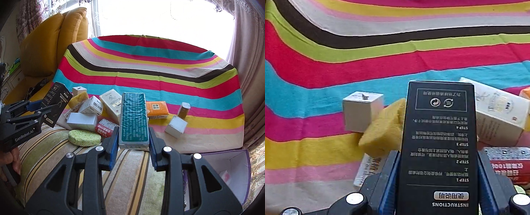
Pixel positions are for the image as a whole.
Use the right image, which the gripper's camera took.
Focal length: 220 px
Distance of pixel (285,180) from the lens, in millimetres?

About 260 mm from the camera.

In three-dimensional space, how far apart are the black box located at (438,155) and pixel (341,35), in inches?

roughly 17.0 in

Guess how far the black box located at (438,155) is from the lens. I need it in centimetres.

Roughly 10.3 cm.

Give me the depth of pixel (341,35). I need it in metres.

0.468 m from the camera.

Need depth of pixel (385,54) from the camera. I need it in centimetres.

The camera is 42.3 cm from pixel (385,54).

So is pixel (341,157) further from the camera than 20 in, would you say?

Nope.

